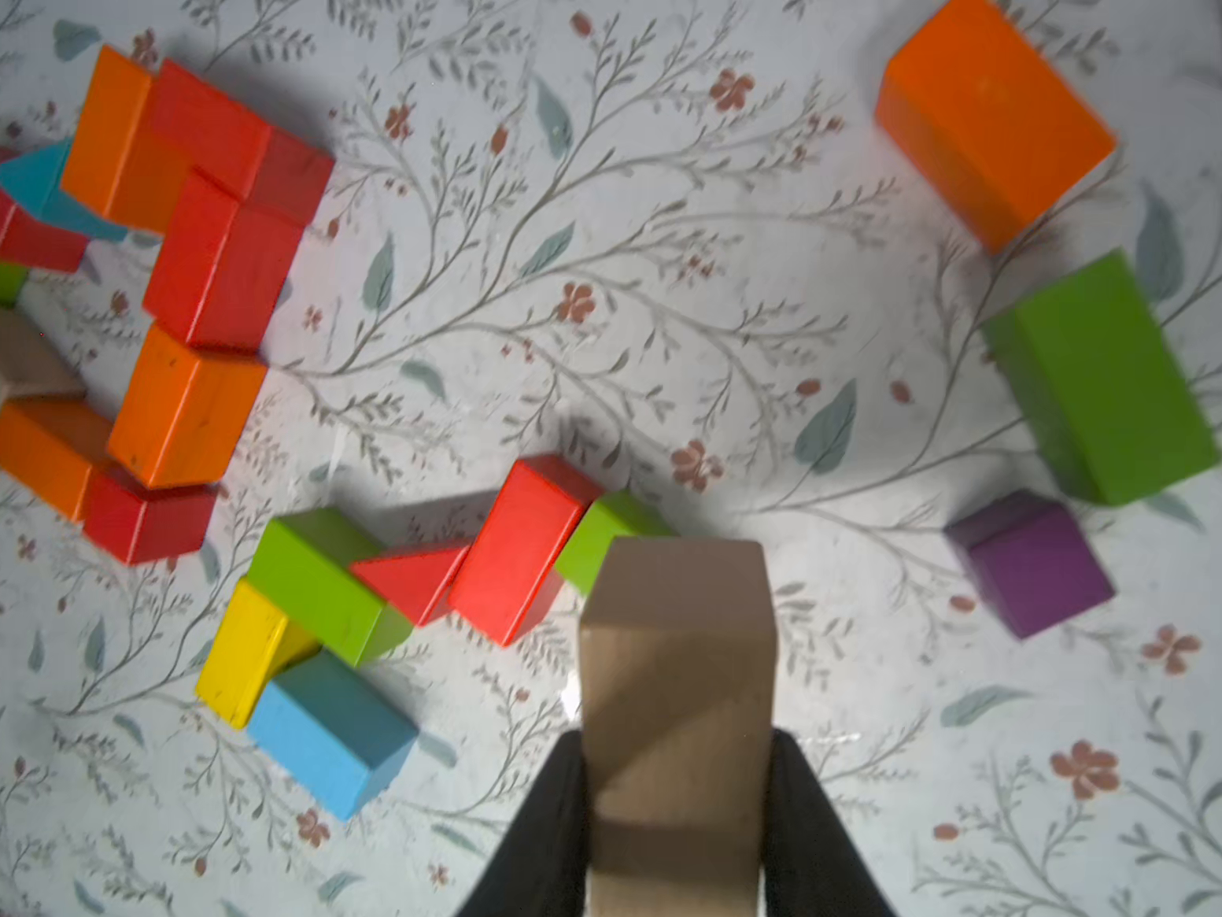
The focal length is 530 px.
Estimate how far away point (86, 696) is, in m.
0.28
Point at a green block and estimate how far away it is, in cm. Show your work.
Location: (1087, 362)
Edge pixels: (1049, 287), (1151, 493)
Size in pixels = sqrt((1151 - 1049)**2 + (493 - 287)**2) = 230 px
Real size ~ 6.0 cm
Distance from the camera = focal length * real size / size in pixels = 530 * 6.0 / 230 = 13.8 cm
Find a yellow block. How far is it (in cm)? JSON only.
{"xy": [258, 644], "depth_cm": 21.9}
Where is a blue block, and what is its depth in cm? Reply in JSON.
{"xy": [326, 726], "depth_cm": 21.7}
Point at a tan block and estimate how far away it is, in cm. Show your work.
Location: (677, 618)
Edge pixels: (582, 733), (770, 742)
Size in pixels = sqrt((770 - 582)**2 + (742 - 733)**2) = 188 px
Real size ~ 2.9 cm
Distance from the camera = focal length * real size / size in pixels = 530 * 2.9 / 188 = 8.2 cm
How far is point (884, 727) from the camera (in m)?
0.19
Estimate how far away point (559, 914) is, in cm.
6.9
